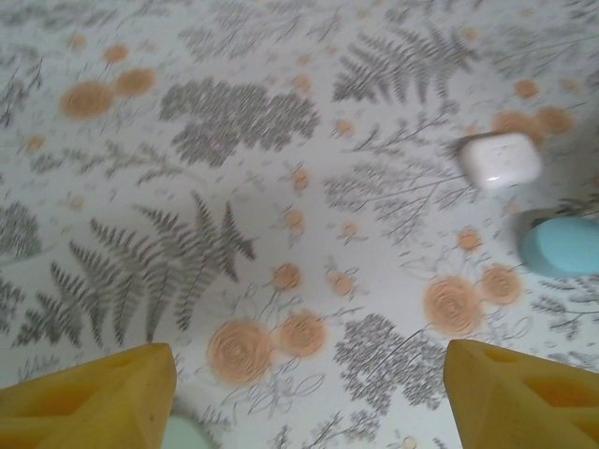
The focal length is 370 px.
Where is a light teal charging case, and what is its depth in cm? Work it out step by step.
Position in the image: (560, 248)
Opposite edges: (559, 218), (559, 277)
Size in the image = 277 - 218 = 59 px
Real size ≈ 4.2 cm
Depth = focal length × real size / size in the image = 370 × 4.2 / 59 = 26.3 cm
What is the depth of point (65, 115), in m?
0.291
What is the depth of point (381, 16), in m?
0.363
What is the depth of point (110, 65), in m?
0.314
